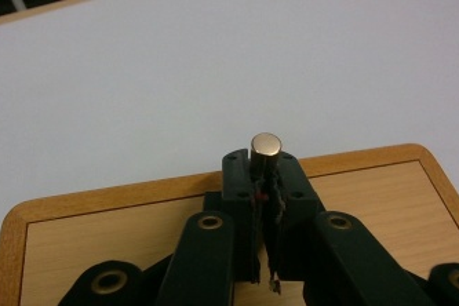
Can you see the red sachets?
no
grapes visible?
no
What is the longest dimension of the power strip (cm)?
I can't find the power strip in this picture.
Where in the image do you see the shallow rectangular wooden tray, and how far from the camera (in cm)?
(378, 200), 13.0 centimetres
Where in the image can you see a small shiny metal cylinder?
(265, 148)
